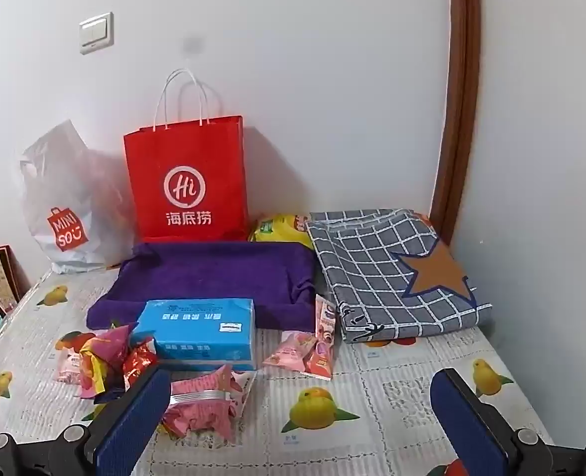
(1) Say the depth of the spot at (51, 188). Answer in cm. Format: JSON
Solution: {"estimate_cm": 45.3}
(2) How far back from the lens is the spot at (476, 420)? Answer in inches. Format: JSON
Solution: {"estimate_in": 2.5}
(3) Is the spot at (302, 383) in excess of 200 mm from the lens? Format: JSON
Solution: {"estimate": true}
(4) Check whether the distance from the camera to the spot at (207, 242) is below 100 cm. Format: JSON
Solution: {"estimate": true}
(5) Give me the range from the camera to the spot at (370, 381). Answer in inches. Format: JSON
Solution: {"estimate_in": 13.4}
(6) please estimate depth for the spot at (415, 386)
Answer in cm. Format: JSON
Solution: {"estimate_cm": 32.8}
